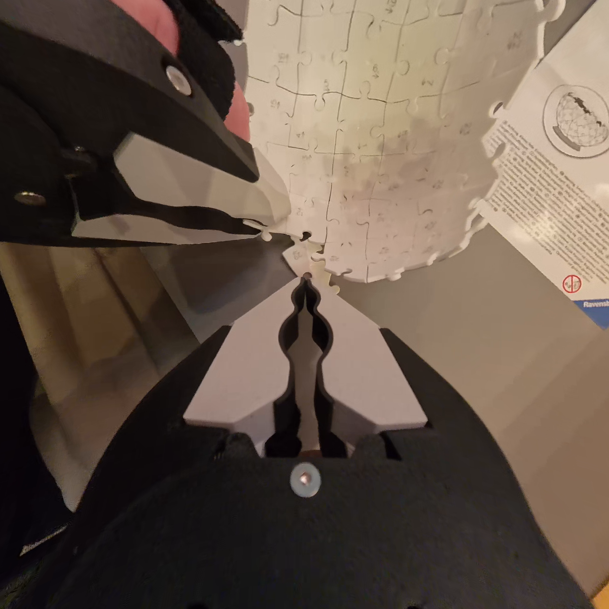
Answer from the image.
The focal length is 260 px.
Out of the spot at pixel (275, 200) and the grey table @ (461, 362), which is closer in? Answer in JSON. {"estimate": "spot at pixel (275, 200)"}
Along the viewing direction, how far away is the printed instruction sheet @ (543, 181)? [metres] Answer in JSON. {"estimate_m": 0.165}
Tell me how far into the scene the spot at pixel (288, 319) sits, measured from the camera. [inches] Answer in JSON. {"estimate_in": 4.0}
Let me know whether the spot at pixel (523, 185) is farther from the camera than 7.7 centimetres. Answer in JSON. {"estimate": true}
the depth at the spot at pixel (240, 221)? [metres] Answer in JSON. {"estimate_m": 0.133}
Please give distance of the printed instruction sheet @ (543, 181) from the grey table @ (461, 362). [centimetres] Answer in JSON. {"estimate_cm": 12.9}
